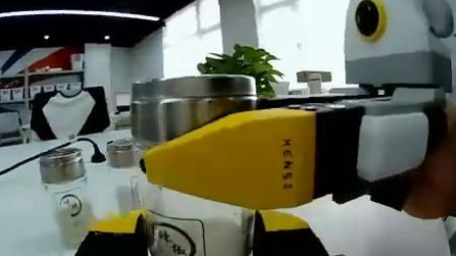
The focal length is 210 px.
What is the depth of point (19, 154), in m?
0.523
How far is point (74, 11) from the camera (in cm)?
280.8
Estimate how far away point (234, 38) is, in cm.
289.5
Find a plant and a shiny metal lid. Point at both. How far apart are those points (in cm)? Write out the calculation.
Plant: pixel (248, 60), depth ≈ 89.2 cm
Shiny metal lid: pixel (202, 86), depth ≈ 6.7 cm
Offset in the image plane ≈ 31.3 cm
Depth offset = 89.2 - 6.7 = 82.5 cm
Total distance = √(offset in the image plane² + depth offset²) = √(31.3² + 82.5²) = 88.2 cm
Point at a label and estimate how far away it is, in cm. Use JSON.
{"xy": [178, 241], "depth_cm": 7.7}
